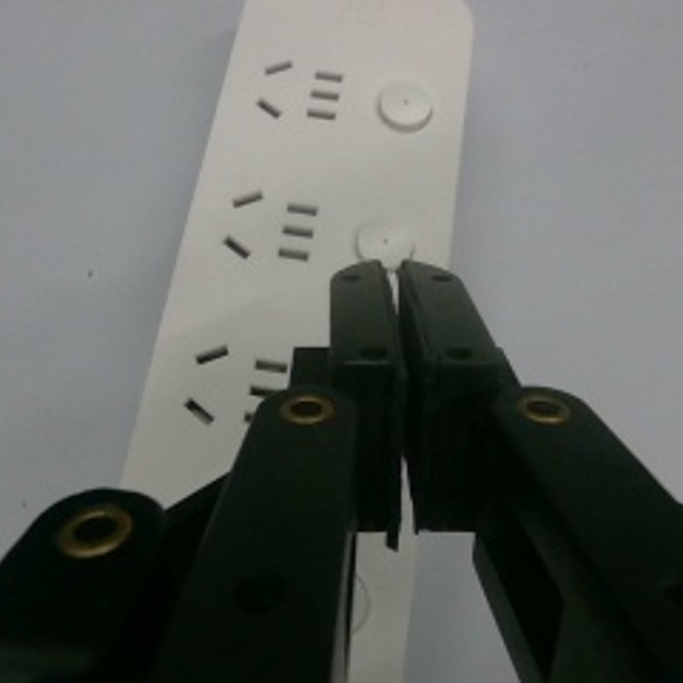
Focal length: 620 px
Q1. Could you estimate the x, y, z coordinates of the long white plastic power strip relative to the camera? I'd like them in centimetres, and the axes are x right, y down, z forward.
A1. [-0.4, -5.0, 16.3]

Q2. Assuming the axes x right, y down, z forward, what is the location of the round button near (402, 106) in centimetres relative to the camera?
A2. [1.5, -6.3, 16.6]

